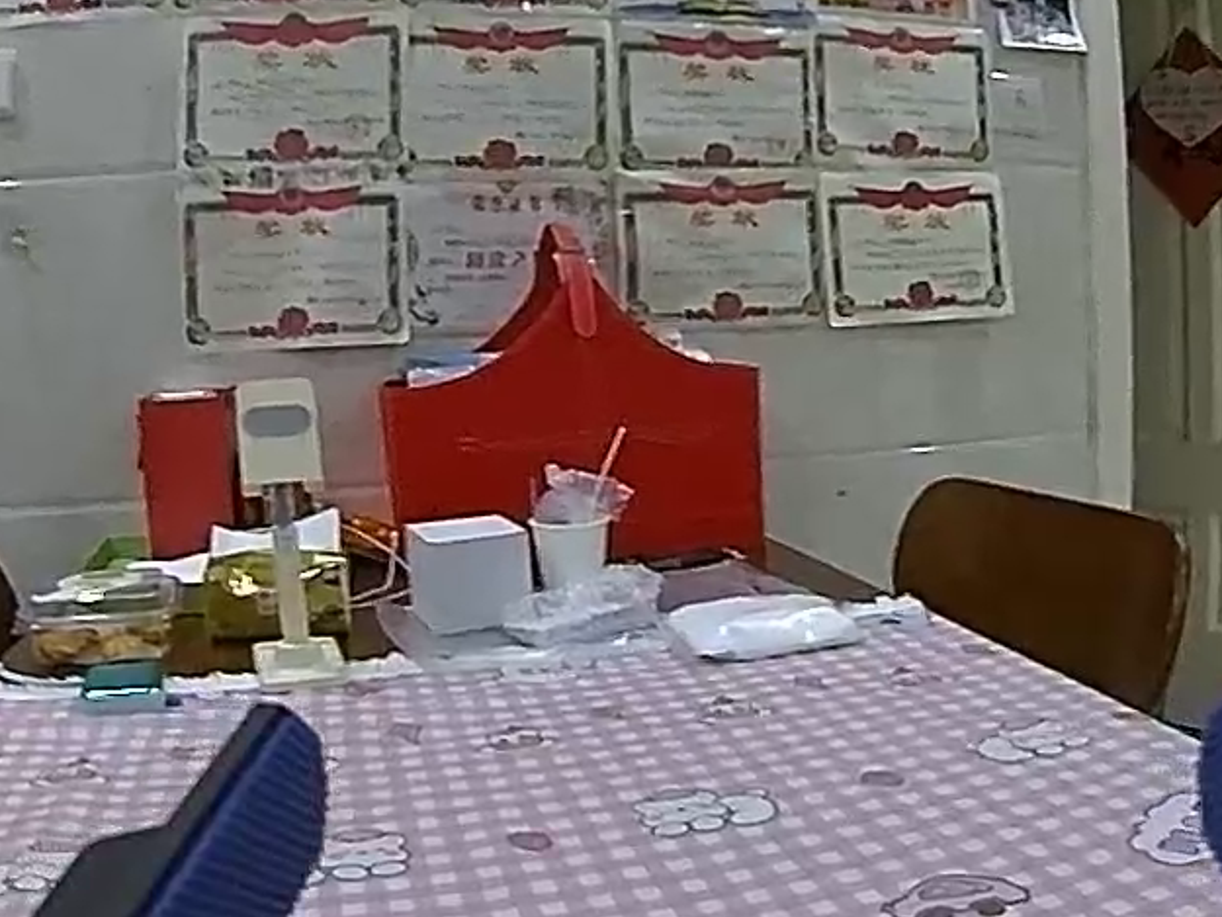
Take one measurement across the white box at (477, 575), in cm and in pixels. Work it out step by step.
Real size ~ 11.4 cm
Edge pixels: (408, 583), (533, 569)
Apparent size = sqrt((533 - 408)**2 + (583 - 569)**2) = 126 px
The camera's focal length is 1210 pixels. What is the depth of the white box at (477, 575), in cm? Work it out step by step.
Distance from the camera = focal length * real size / apparent size = 1210 * 11.4 / 126 = 109.5 cm
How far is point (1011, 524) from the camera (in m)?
1.201
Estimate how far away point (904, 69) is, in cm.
162.6
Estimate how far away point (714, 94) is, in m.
1.534
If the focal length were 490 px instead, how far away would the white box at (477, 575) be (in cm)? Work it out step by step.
Distance from the camera = focal length * real size / apparent size = 490 * 11.4 / 126 = 44.3 cm
